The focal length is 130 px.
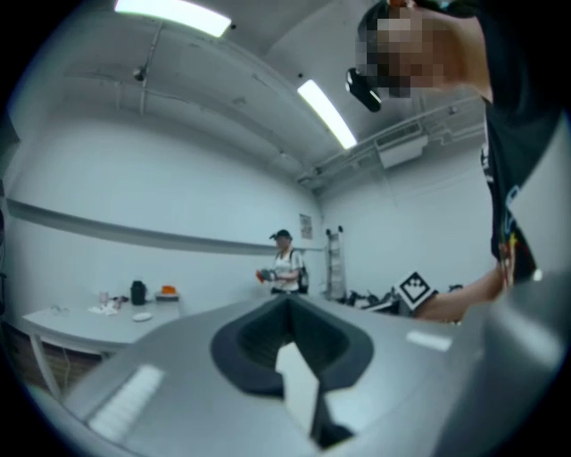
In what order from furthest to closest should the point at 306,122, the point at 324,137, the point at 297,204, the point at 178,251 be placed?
1. the point at 297,204
2. the point at 324,137
3. the point at 306,122
4. the point at 178,251

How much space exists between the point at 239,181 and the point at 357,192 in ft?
8.696

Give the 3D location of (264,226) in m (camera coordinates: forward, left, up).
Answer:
(2.172, 0.368, 0.044)

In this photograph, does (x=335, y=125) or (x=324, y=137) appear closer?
(x=335, y=125)

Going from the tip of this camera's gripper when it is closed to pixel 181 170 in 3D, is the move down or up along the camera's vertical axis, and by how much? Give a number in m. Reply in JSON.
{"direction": "up", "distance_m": 0.792}

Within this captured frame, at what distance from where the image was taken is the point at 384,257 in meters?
2.447

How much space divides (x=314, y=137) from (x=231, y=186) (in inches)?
70.74

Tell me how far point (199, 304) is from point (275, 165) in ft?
9.012

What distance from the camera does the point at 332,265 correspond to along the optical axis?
3.152m

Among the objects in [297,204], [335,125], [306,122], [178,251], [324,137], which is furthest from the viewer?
[297,204]

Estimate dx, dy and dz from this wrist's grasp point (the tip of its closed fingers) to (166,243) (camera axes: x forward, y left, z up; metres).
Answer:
(1.101, 1.365, -0.108)

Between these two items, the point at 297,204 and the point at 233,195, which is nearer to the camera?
the point at 233,195

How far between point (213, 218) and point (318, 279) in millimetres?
2599

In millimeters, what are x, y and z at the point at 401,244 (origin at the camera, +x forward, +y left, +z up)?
(2227, -2322, -308)

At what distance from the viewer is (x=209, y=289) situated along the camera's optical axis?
1440mm

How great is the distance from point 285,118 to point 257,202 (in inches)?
58.79

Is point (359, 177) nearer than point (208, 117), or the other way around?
point (208, 117)

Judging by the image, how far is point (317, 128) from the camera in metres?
1.970

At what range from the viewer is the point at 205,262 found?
149.3 cm

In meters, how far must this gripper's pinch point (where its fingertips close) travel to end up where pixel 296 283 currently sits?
1.576

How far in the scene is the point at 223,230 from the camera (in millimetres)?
1663

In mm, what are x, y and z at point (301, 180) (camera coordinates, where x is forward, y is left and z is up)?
(3133, -340, 1168)

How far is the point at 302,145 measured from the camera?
7.945ft

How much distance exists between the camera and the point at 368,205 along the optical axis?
9.120 ft

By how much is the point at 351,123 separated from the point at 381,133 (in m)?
0.632

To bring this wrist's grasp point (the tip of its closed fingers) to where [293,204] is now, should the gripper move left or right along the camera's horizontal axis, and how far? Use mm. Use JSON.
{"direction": "right", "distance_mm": 121}

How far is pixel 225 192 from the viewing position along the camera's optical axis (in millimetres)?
1785
